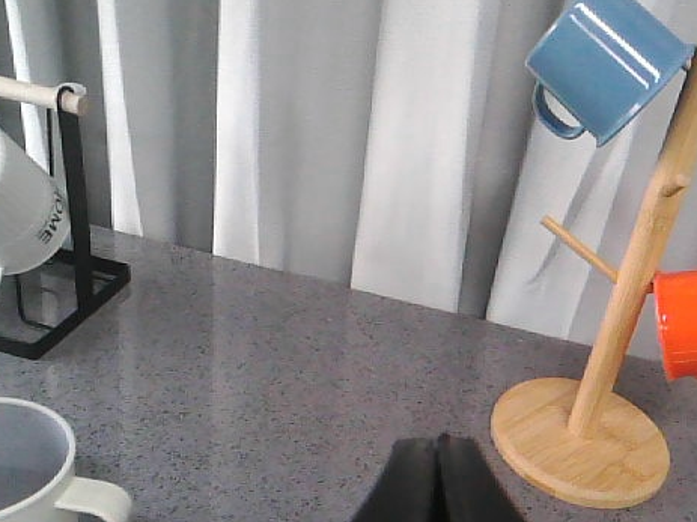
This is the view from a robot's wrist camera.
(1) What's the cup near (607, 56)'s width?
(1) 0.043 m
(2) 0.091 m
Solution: 2
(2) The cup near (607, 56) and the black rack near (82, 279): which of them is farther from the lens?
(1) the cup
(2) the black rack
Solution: 2
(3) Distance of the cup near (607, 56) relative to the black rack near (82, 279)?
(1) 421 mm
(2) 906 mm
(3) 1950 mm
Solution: 1
